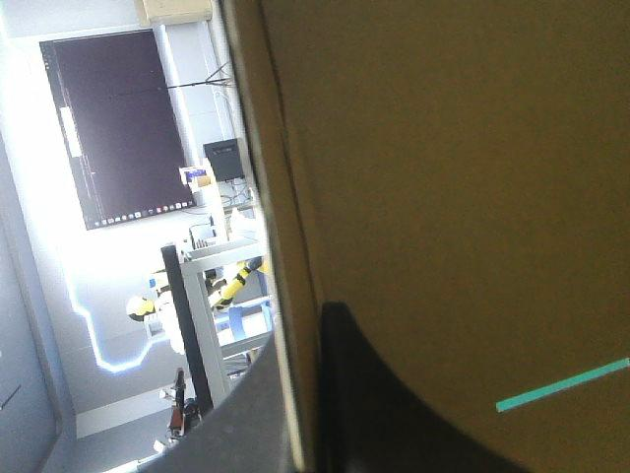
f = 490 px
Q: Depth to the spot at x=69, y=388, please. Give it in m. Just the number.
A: 4.5
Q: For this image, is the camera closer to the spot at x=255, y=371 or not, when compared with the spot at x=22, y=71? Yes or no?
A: Yes.
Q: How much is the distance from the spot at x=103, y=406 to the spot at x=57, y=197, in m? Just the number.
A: 2.0
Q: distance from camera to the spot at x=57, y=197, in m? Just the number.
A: 4.3
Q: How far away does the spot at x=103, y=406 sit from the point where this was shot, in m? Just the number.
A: 4.6
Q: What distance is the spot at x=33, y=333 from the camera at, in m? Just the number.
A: 4.2
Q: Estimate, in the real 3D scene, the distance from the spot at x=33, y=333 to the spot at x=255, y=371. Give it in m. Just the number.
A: 4.9
